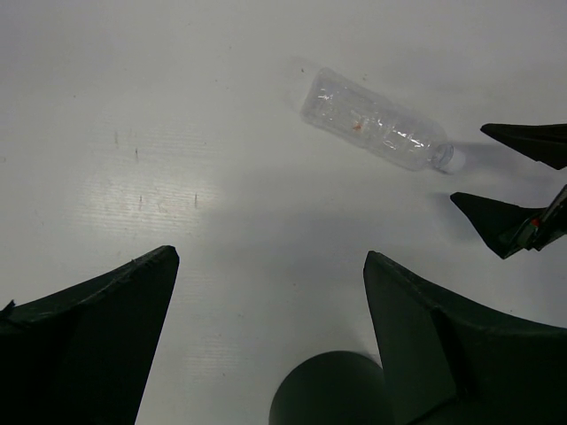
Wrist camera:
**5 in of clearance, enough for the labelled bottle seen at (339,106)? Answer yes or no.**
yes

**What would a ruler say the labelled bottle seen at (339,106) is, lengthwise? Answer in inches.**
Best guess, 9.0 in.

